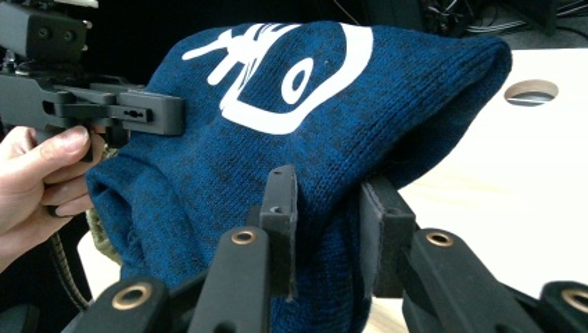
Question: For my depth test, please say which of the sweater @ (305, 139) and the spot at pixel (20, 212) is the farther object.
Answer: The spot at pixel (20, 212)

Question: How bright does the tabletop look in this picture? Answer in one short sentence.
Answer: The tabletop is very bright and looks washed out.

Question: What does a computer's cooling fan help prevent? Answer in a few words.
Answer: Overheating of its components

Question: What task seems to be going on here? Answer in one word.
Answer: Folding

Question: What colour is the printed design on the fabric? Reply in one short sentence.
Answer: The printed design is white.

